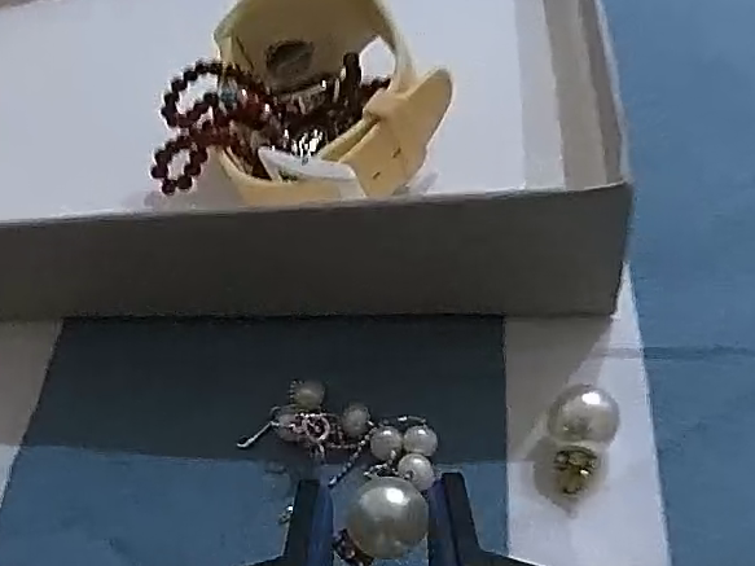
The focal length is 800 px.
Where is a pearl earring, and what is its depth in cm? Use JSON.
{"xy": [579, 417], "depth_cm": 13.7}
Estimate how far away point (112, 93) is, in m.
0.25
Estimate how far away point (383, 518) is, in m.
0.12
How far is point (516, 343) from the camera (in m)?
0.16
